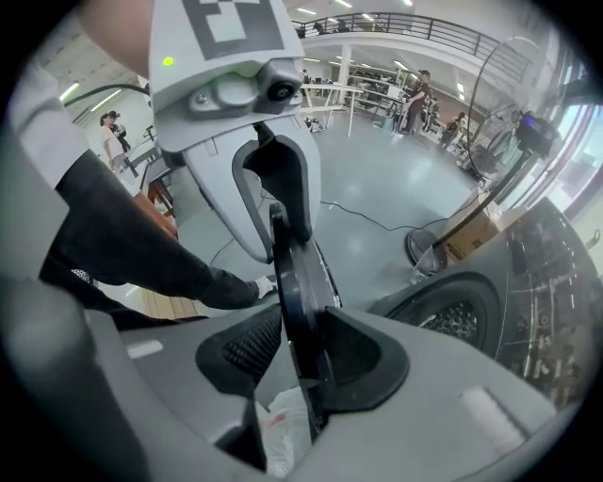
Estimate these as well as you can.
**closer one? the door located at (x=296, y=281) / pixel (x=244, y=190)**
Pixel (x=244, y=190)

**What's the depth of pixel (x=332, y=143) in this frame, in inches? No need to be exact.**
Approx. 70 inches

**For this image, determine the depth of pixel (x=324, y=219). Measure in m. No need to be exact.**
Approx. 1.07 meters

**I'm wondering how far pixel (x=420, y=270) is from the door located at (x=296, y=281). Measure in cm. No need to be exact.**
Approx. 102 centimeters

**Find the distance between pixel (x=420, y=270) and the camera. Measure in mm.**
Approx. 753 millimeters

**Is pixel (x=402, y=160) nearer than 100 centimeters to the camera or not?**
No

